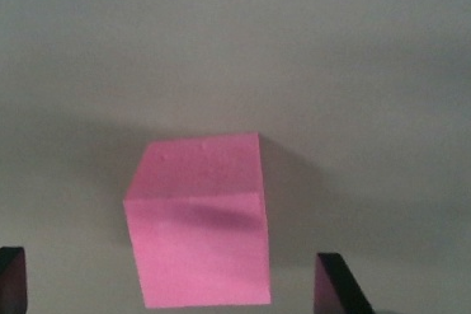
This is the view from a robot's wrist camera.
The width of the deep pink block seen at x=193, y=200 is 5.9 centimetres.
